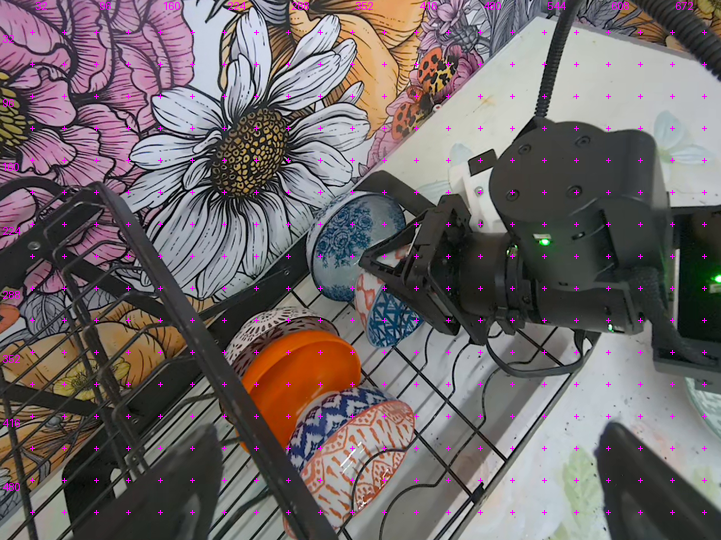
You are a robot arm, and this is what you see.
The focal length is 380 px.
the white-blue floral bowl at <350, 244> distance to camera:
45 cm
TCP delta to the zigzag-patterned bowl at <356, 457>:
left: 4 cm, down: 18 cm and forward: 12 cm
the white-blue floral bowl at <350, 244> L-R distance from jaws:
left: 6 cm
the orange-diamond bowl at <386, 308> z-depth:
36 cm
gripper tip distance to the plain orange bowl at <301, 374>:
26 cm
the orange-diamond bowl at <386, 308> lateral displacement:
left: 2 cm
